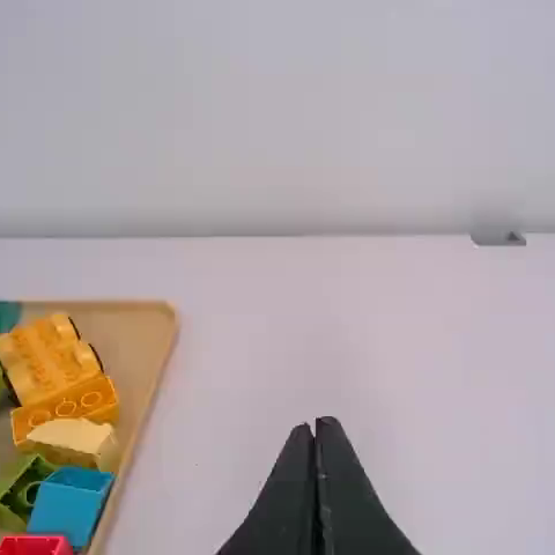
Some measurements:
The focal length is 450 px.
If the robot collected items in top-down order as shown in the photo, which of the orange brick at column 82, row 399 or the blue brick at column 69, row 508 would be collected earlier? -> the orange brick
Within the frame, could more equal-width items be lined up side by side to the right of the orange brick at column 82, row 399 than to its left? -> yes
